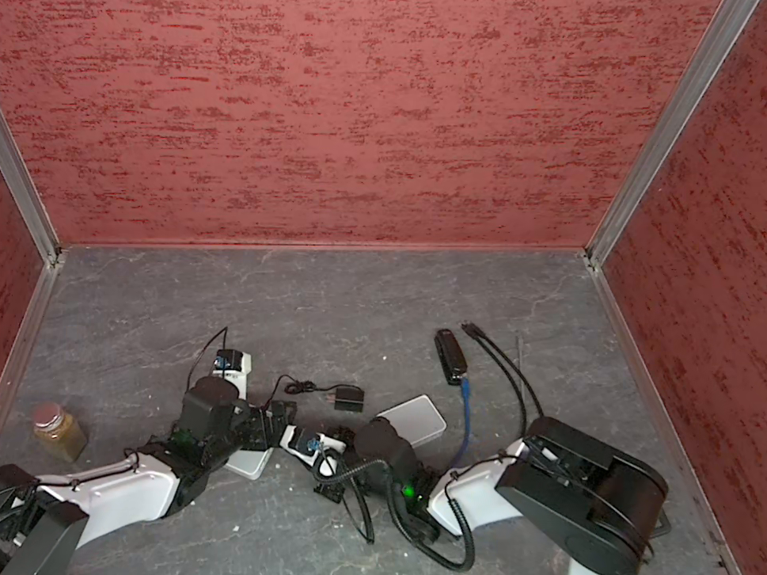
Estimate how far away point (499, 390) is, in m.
1.017
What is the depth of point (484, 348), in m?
1.080
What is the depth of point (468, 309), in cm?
114.5
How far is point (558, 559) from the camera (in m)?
0.839
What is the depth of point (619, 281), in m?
1.214
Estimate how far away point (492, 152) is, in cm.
108.9
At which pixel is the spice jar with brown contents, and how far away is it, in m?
(64, 431), 0.870 m
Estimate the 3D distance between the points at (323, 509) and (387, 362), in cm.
30.3
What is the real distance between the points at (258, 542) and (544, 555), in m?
0.420
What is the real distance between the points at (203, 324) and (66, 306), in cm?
28.4
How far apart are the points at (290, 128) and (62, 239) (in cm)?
58.3
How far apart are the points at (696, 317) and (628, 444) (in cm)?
24.8
